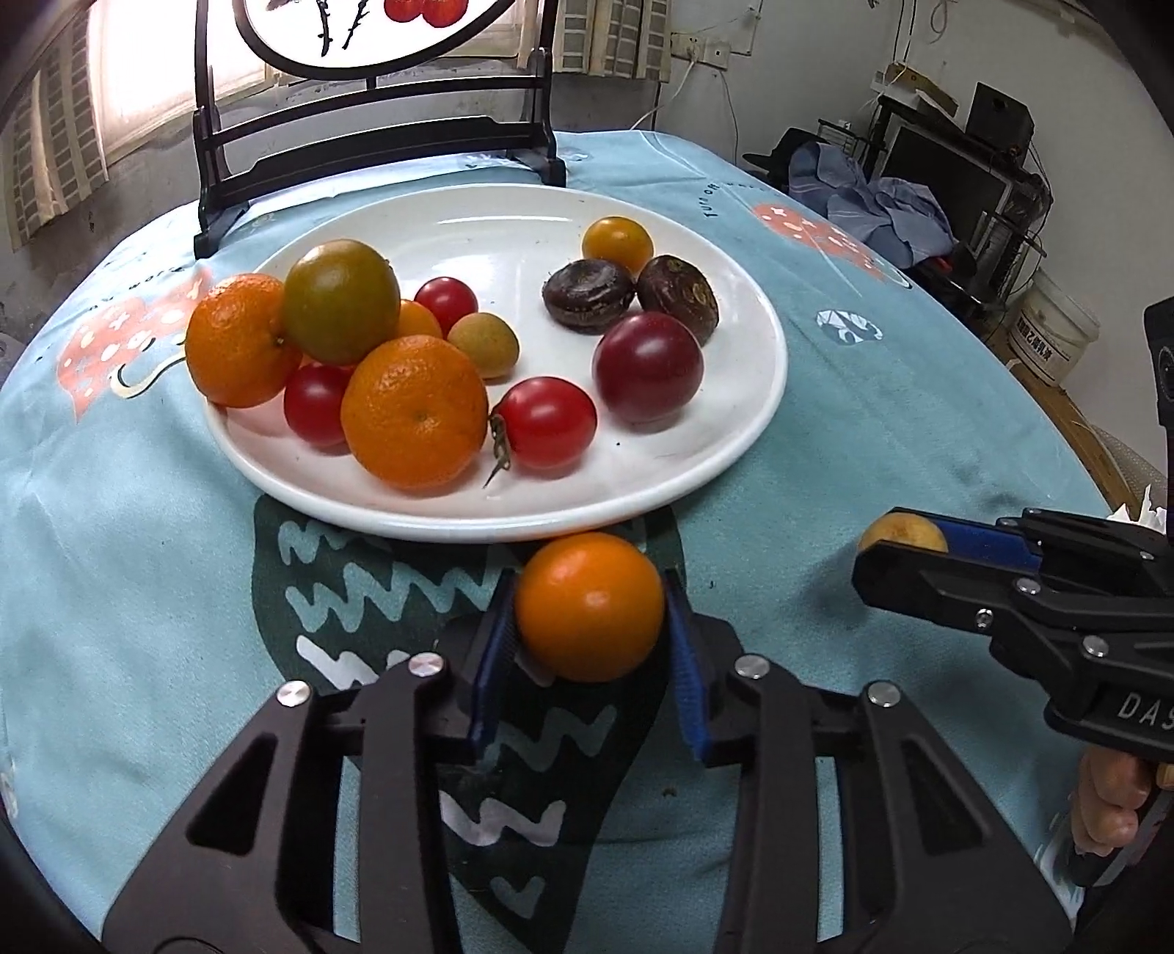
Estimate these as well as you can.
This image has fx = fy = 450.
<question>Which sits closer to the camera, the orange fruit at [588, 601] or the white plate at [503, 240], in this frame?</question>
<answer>orange fruit</answer>
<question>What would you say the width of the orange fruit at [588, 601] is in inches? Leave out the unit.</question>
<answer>1.4</answer>
